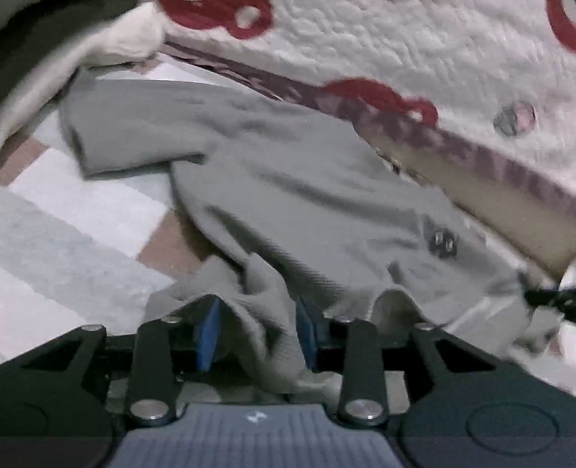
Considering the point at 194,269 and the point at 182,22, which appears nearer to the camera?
the point at 194,269

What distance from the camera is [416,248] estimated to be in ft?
1.443

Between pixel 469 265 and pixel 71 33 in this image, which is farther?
pixel 469 265

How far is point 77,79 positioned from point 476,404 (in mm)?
435

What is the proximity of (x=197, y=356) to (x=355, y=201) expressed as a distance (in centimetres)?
34.8

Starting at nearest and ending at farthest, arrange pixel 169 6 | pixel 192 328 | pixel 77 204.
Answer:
pixel 192 328, pixel 77 204, pixel 169 6

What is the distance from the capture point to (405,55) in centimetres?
47.7

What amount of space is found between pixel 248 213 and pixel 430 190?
35.2 centimetres

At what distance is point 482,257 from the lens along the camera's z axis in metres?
0.455

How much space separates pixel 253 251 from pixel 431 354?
0.227m

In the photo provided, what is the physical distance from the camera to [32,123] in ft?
0.968

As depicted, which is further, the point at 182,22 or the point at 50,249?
the point at 182,22

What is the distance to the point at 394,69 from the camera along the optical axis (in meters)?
0.494

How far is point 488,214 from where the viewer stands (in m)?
0.619

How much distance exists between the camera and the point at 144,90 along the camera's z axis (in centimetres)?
40.0

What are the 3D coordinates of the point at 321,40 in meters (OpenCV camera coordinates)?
(0.055, -0.285, 0.488)

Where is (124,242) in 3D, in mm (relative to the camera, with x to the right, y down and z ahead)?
(-130, 8, 273)

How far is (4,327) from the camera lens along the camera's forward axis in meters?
0.182

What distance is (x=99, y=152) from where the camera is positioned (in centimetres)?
28.9

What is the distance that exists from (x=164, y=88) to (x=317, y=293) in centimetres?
31.9

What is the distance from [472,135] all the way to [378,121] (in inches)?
6.41

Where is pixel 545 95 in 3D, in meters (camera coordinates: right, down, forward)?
(0.429, -0.216, 0.455)

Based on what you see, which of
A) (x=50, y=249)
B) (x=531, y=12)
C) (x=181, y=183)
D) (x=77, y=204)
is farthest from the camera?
(x=531, y=12)
